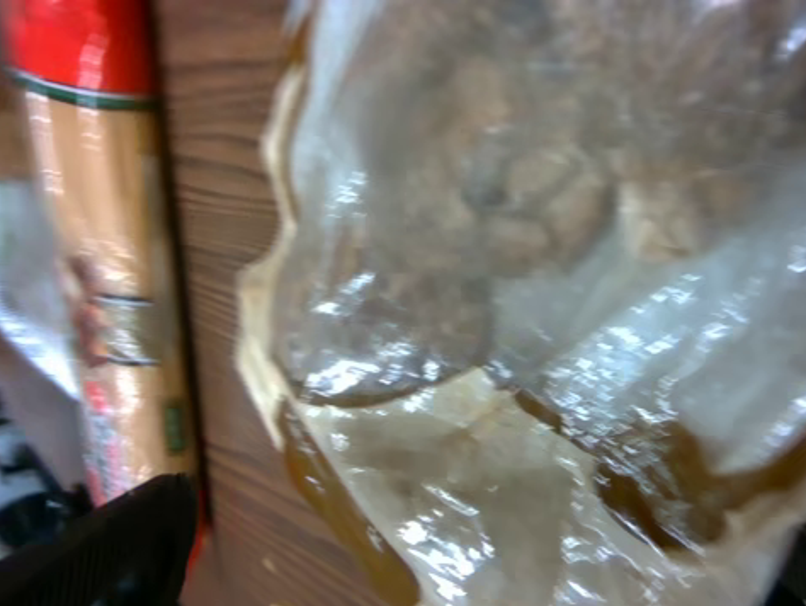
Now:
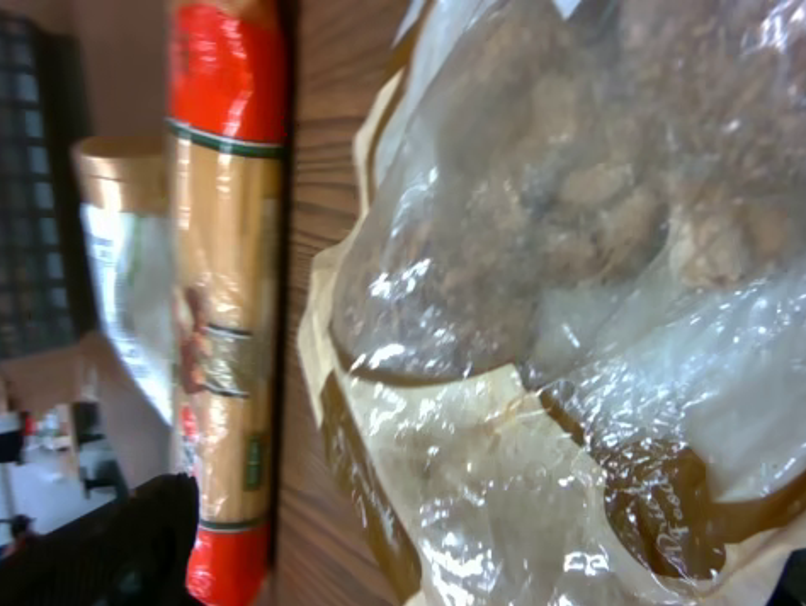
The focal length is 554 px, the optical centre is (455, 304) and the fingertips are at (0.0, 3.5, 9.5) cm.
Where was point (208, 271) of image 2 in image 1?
[90, 238]
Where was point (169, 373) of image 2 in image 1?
[66, 349]
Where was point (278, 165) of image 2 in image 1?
[150, 118]
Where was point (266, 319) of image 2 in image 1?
[164, 282]
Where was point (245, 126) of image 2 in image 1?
[105, 76]
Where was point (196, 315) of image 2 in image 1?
[86, 286]
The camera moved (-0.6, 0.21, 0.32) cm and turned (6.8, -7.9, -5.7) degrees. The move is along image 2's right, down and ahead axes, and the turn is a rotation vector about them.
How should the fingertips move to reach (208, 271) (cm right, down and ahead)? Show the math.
Same point in image 1: (90, 238)
Lens distortion: small, but the point shifts too little to triangulate reliably
Depth ≈ 22.3 cm
Right of the camera = (x − centre x) × depth / focal length = (208 − 455) × 22.3 / 554 = -9.9 cm
Down from the camera = (y − centre y) × depth / focal length = (271 − 304) × 22.3 / 554 = -1.3 cm
From the fingertips = (right, down, depth) − fingertips = (-9.9, -1.3, 22.3) − (0.0, 3.5, 9.5) = (-9.9, -4.8, 12.8) cm
Would closing now pinch that exact spot? no
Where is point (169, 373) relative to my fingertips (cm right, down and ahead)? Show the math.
Same point in image 1: (66, 349)
Lens distortion: small
With the camera's turn undone = (66, 349) rotated by (-6.8, 7.9, 5.7) degrees = (161, 377)
Shift in x = 161 − 169 = -8 px, too small to triangulate
Depth ≈ 30.3 cm
Right of the camera ≈ -15.8 cm
Down from the camera ≈ 3.8 cm
From the fingertips = (right, down, depth) − fingertips = (-15.8, 3.8, 30.3) − (0.0, 3.5, 9.5) = (-15.8, 0.3, 20.8) cm
Would closing now pinch that exact spot? no
